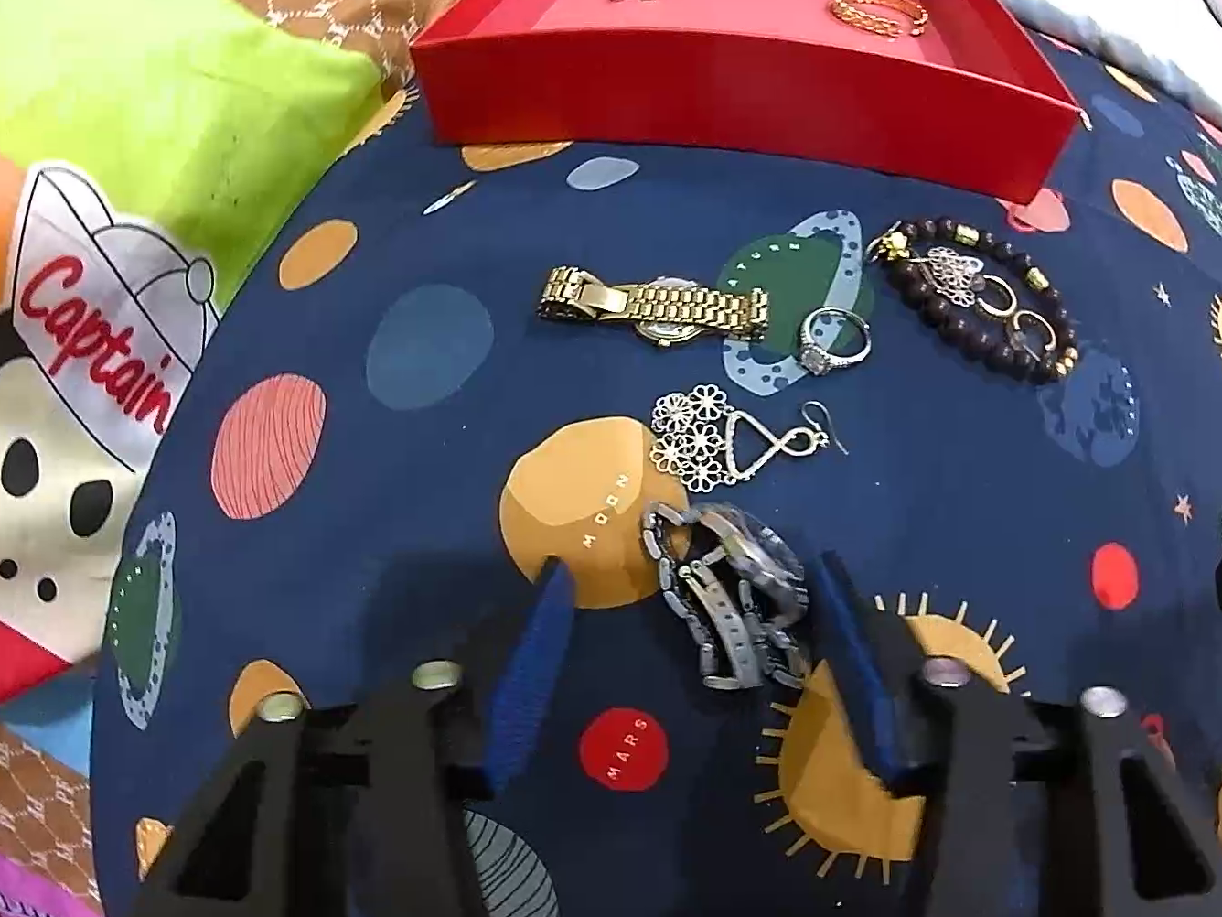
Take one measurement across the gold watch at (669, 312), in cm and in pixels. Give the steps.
Actual size ~ 6.2 cm
Edge pixels: (541, 298), (767, 324)
Size in pixels = sqrt((767 - 541)**2 + (324 - 298)**2) = 227 px
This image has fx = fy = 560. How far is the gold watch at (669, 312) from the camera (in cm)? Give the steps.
Distance = focal length * actual size / size in pixels = 560 * 6.2 / 227 = 15.3 cm
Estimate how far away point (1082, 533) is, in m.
0.128
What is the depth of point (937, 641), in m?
0.118
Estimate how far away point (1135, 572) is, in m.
0.122
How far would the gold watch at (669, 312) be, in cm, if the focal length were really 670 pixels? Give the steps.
Distance = focal length * actual size / size in pixels = 670 * 6.2 / 227 = 18.3 cm
